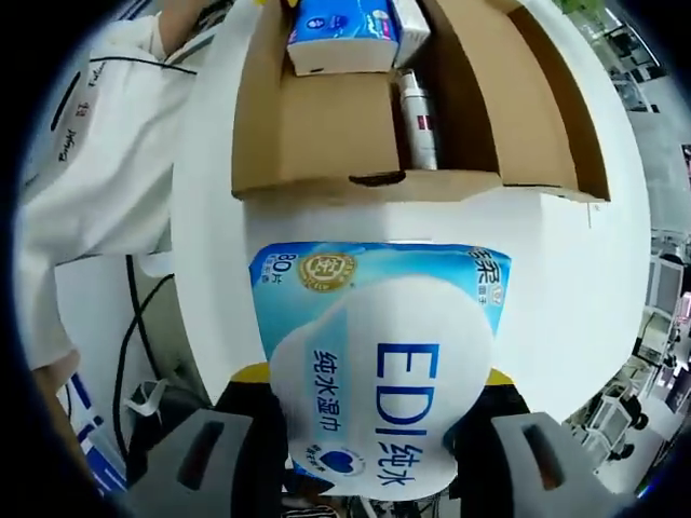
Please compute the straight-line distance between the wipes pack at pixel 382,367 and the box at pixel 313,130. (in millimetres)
201
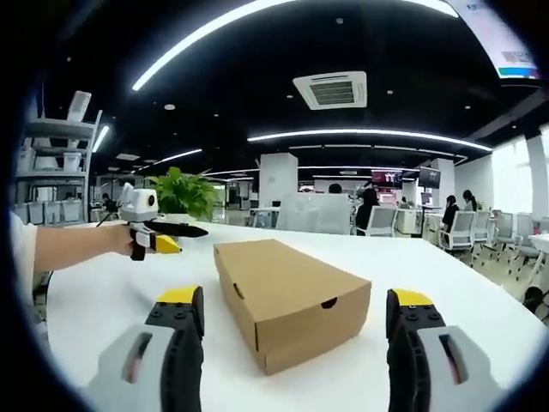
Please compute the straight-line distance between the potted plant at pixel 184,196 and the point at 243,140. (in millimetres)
4121
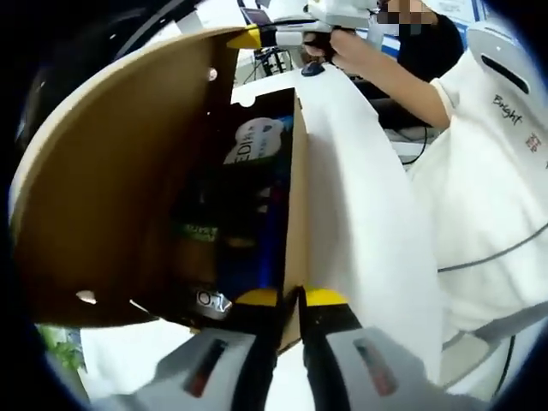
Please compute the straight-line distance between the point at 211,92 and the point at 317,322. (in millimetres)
314
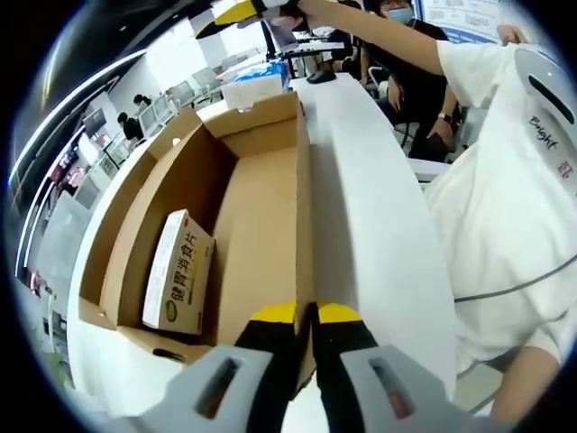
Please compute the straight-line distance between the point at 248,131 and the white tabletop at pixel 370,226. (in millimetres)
218
